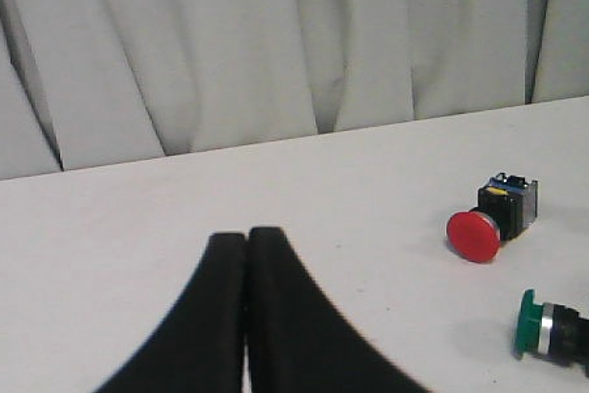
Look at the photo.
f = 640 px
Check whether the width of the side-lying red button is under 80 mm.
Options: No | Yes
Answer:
Yes
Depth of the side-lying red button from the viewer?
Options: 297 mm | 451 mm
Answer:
451 mm
